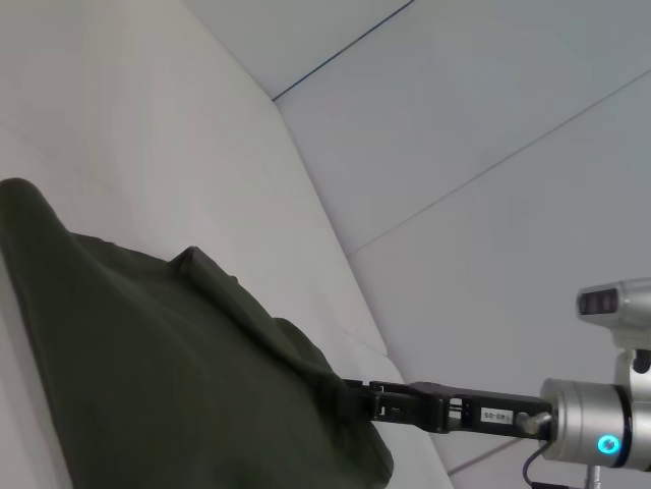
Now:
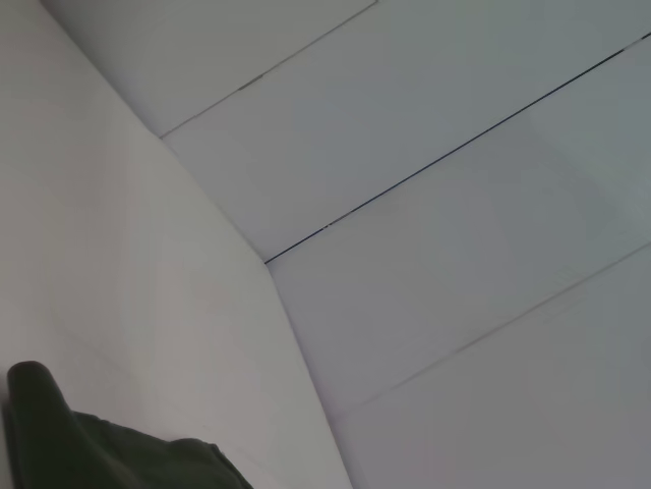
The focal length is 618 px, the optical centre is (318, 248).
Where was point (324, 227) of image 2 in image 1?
[334, 57]
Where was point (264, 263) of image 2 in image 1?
[272, 100]
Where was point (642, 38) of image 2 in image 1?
out of view
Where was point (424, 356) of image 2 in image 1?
[440, 186]
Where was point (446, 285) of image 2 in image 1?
[463, 112]
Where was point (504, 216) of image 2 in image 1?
[527, 31]
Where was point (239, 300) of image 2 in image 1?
[247, 136]
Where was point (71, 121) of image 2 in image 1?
out of view
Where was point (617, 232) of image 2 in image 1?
[650, 41]
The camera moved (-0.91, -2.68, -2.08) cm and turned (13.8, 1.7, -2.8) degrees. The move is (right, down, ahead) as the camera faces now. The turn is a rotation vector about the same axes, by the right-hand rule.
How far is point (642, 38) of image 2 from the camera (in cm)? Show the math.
In image 1: out of view, so can't triangulate
Depth by eye ≈ 112.0 cm
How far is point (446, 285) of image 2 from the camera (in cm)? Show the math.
In image 1: (463, 112)
Lens distortion: small
Without the rotation = (463, 112) rotated by (-13.8, -1.7, 2.8) degrees = (443, 270)
Disparity in y = 270 - 285 = -15 px
Pixels from centre = 270 - 248 = 22 px
Depth = (focal length * move down - pixels from centre * move ahead) / disparity = (618 * (-2.68) - 22 * (-2.08)) / (-15) = (-1656.24 - (-45.76)) / (-15) = -1610.48 / (-15) = 107.4 cm
